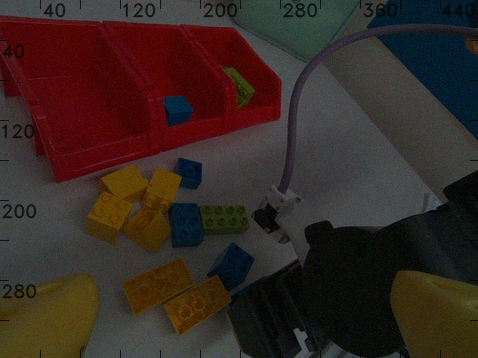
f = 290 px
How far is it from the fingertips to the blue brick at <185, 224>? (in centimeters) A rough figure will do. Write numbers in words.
Twenty-four centimetres.

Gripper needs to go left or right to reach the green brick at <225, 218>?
Left.

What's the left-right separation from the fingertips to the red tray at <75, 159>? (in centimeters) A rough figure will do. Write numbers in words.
Left by seventeen centimetres.

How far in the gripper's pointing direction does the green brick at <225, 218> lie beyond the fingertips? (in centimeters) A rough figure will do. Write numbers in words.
Twenty-three centimetres.

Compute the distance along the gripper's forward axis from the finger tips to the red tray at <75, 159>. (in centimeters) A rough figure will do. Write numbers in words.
Twenty centimetres.

